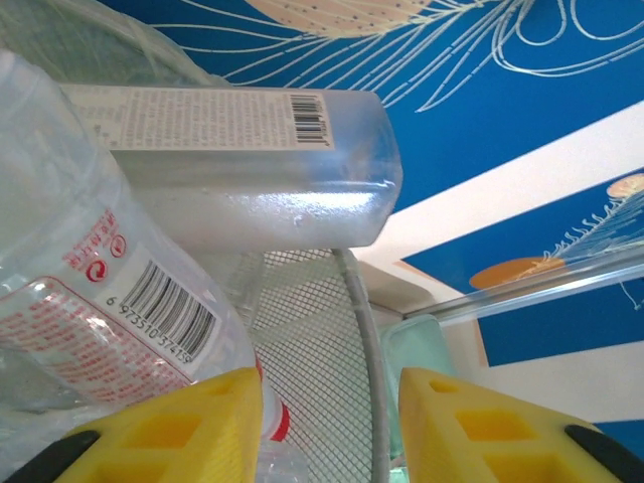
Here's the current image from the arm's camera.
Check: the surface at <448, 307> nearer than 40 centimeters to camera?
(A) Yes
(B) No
B
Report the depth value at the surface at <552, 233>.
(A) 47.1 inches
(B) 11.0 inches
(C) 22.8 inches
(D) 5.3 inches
C
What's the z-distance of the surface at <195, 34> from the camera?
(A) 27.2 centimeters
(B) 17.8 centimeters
A
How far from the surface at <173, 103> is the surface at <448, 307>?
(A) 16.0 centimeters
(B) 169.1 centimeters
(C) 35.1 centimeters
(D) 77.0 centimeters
D
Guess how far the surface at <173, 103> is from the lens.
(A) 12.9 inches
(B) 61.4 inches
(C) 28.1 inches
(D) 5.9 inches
D
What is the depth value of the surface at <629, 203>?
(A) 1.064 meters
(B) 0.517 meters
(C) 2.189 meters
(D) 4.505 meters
B
